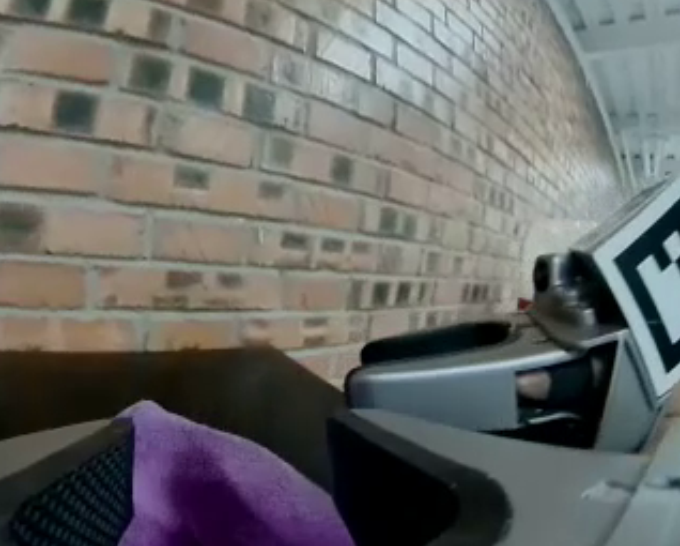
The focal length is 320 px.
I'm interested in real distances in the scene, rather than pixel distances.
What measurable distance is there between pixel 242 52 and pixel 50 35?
0.749ft

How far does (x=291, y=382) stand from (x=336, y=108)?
377 mm

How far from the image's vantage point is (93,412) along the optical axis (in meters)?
0.19

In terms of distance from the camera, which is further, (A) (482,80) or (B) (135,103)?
(A) (482,80)

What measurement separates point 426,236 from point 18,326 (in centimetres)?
65.9

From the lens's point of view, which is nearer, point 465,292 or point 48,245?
point 48,245

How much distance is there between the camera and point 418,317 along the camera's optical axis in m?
0.68

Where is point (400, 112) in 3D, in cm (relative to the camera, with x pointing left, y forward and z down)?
(-11.8, 54.9, -27.4)

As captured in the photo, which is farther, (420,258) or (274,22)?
(420,258)

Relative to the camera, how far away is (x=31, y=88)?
7.29 inches

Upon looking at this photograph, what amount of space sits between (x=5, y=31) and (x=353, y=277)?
56.0 cm

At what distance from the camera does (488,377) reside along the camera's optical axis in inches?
5.58

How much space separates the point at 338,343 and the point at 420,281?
0.22m

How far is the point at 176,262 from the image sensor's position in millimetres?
328

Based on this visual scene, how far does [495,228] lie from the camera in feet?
2.84

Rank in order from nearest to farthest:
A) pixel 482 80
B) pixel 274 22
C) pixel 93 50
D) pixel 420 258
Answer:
1. pixel 93 50
2. pixel 274 22
3. pixel 420 258
4. pixel 482 80

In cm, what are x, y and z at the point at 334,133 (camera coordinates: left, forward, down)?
(0.0, 45.4, -20.0)

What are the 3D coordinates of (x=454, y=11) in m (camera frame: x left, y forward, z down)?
(-0.316, 0.659, -0.593)

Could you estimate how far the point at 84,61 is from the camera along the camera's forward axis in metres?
0.22

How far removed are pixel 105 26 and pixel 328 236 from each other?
39.3 centimetres

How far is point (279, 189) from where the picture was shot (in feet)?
1.33

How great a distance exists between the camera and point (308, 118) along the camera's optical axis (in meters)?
0.42

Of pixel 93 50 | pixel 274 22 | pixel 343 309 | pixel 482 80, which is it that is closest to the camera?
pixel 93 50
